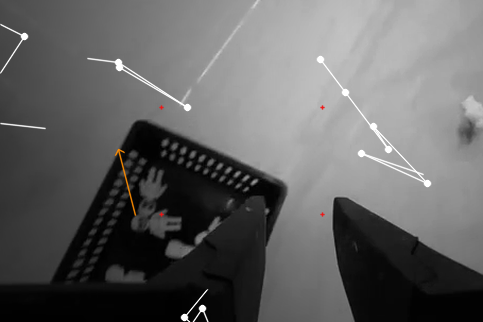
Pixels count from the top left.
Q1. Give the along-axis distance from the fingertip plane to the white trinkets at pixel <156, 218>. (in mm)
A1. ~127 mm

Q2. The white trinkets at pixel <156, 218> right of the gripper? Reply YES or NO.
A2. NO

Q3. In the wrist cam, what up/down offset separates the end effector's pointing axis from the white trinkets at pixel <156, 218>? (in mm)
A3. 79 mm down

